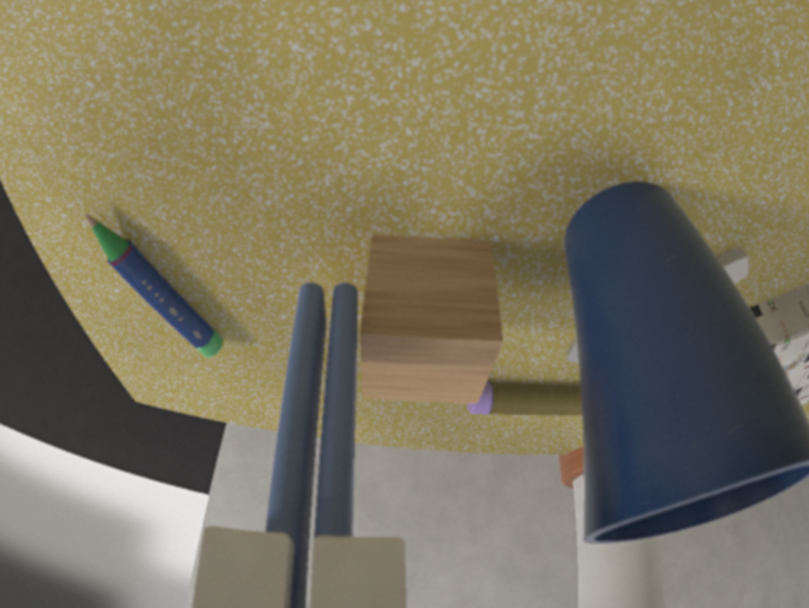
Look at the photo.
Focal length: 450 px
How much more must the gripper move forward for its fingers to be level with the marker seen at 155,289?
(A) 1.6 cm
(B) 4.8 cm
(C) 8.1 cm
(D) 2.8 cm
(D) 2.8 cm

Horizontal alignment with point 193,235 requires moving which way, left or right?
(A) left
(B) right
(A) left

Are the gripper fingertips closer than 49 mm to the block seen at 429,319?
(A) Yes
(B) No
(A) Yes

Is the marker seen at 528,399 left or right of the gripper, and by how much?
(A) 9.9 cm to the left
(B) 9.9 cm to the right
(B) 9.9 cm to the right

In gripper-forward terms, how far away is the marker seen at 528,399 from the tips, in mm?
18 mm

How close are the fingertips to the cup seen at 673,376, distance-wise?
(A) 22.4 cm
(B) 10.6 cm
(B) 10.6 cm

